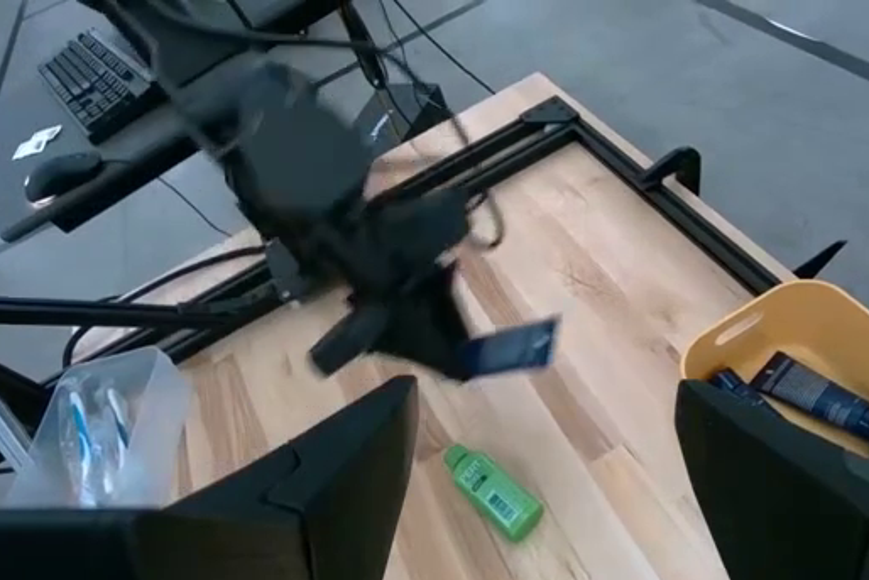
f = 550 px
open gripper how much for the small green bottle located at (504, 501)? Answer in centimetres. 3.6 centimetres
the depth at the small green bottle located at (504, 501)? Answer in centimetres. 45.2 centimetres
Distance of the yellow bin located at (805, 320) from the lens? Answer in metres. 0.459 metres
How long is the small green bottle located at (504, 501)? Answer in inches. 4.0 inches
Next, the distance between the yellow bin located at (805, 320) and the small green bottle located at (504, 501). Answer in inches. 11.5 inches
